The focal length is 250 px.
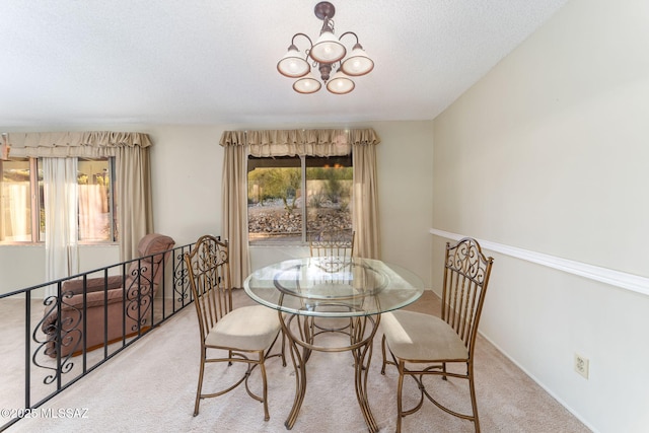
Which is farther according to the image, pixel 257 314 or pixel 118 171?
pixel 118 171

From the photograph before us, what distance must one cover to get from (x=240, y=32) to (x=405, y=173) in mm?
2560

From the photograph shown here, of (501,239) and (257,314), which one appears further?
(501,239)

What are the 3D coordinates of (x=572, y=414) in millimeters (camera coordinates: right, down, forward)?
(1453, 1159, 1439)

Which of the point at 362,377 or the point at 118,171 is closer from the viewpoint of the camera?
the point at 362,377

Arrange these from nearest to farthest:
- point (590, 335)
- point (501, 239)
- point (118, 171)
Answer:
point (590, 335) → point (501, 239) → point (118, 171)

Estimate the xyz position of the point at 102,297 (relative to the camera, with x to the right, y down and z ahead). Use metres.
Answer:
(-2.02, 0.74, 2.24)

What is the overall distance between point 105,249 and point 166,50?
10.3ft

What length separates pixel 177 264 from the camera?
355 cm

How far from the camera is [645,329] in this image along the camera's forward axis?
1124 millimetres

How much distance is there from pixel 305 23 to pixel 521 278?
239 cm

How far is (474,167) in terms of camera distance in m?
2.45

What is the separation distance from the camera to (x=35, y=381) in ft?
6.04

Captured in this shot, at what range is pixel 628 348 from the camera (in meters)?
1.19

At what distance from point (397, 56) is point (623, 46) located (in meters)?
1.26

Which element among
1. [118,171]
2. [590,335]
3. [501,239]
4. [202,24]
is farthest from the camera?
[118,171]

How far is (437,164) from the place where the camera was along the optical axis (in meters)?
3.30

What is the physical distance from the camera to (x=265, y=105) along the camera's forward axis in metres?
2.96

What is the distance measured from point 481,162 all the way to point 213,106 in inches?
119

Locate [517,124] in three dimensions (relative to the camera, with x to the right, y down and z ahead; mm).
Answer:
(1477, -705, 1878)

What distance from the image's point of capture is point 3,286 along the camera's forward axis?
356cm

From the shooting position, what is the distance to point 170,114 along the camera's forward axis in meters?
3.19

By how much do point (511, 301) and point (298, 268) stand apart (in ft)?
5.77
